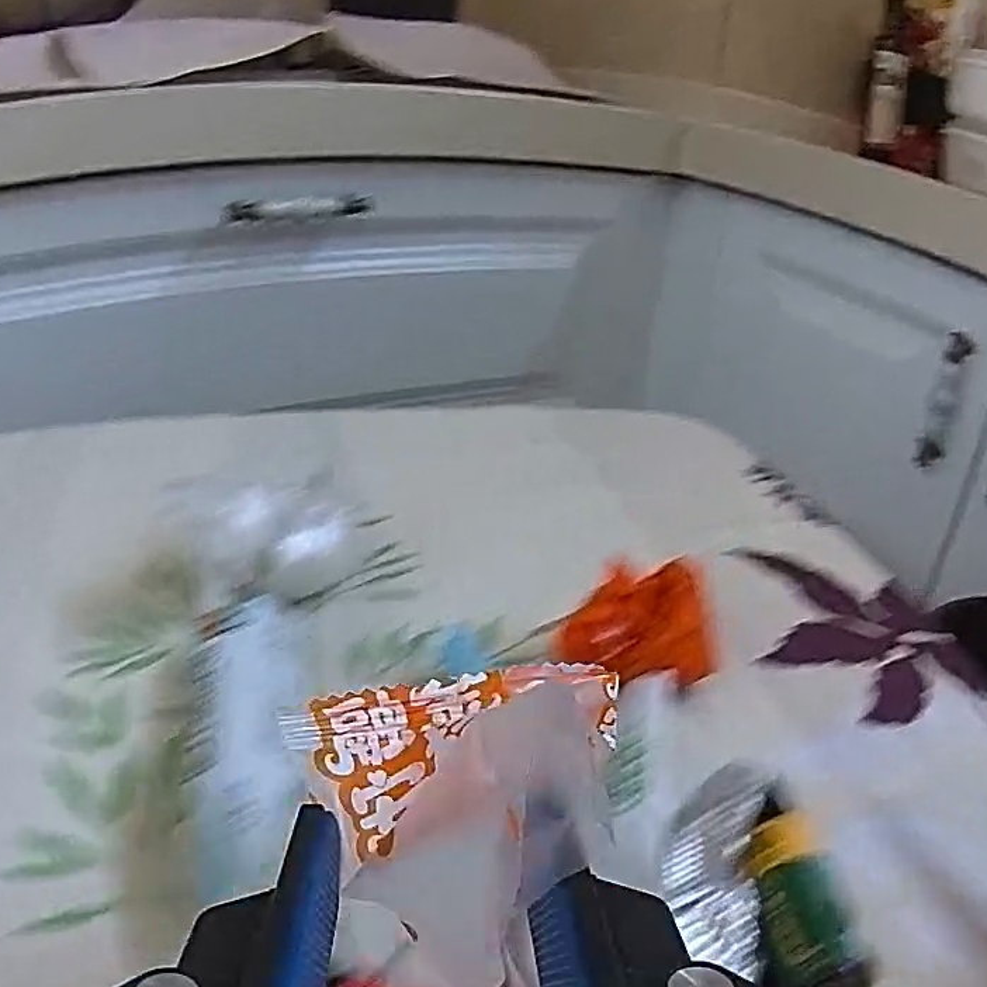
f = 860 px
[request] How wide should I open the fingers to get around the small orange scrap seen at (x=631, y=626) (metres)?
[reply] 0.044 metres
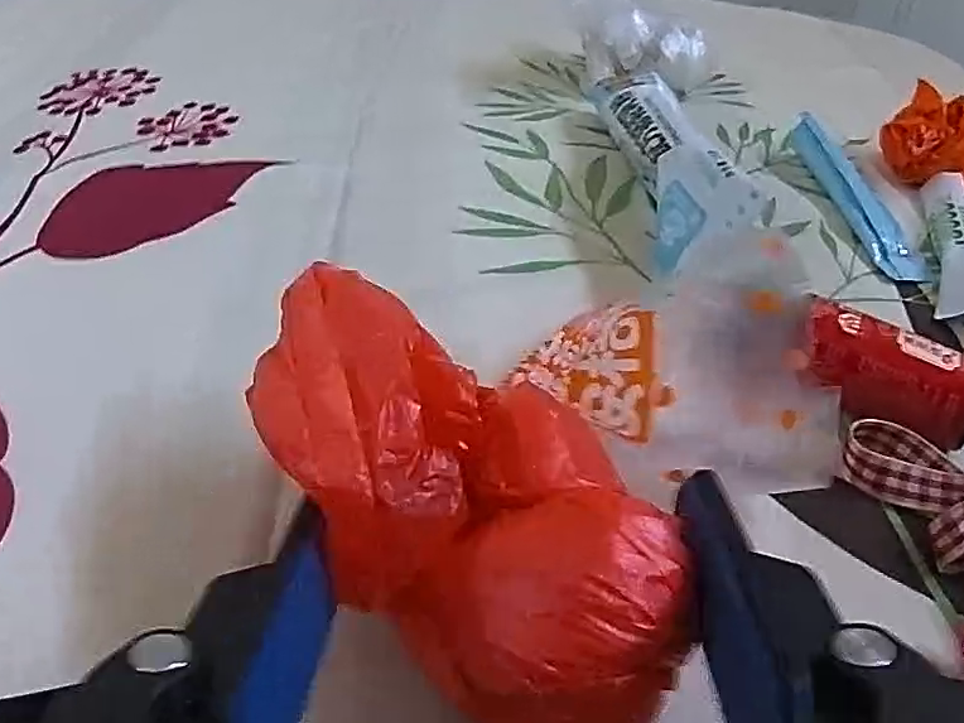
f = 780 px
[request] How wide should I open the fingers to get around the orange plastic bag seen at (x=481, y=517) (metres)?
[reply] 0.042 metres
